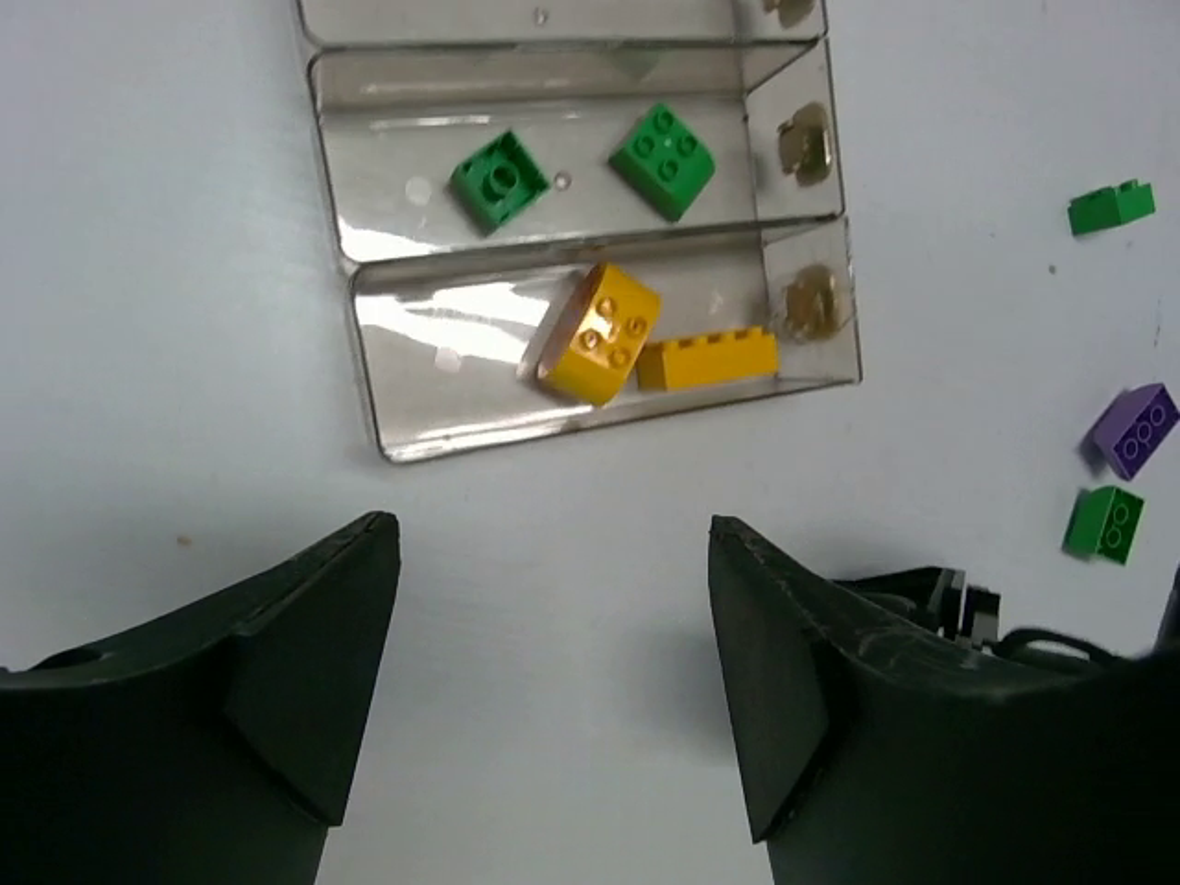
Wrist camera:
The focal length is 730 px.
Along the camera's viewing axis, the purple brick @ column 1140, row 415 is 18.7 in out.
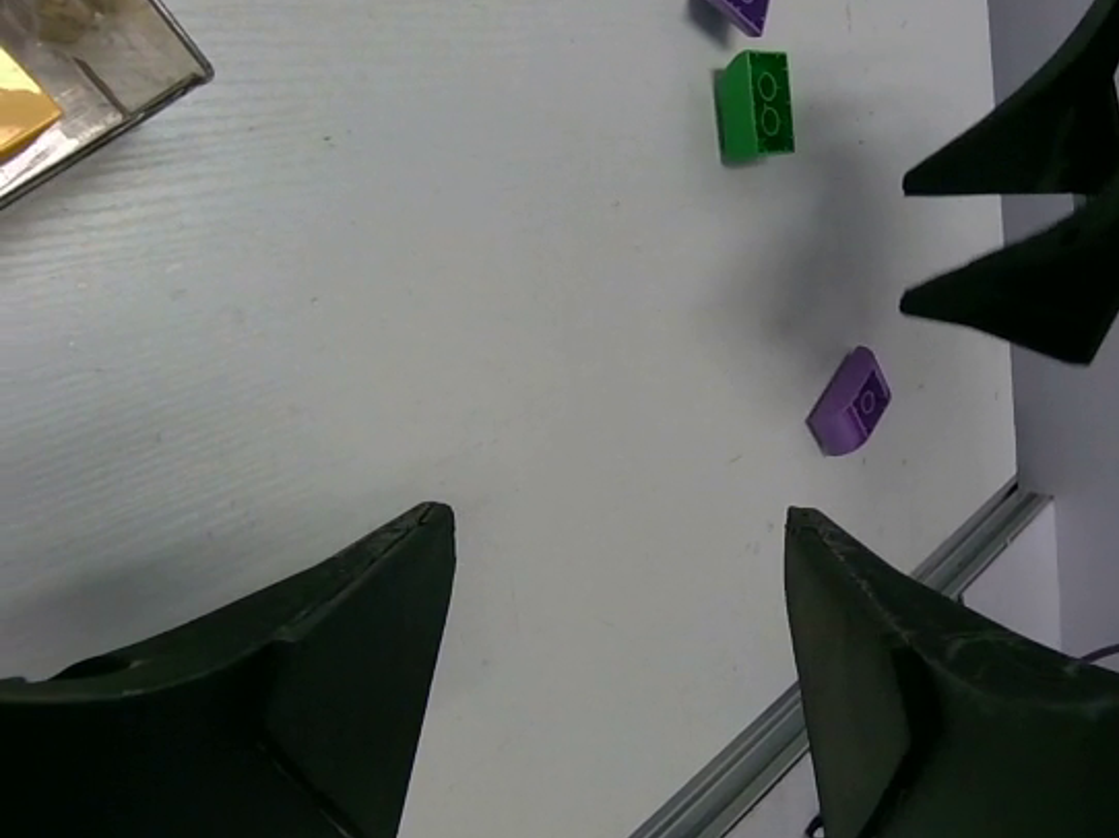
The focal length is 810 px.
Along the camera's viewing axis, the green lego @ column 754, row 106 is 15.0 in out.
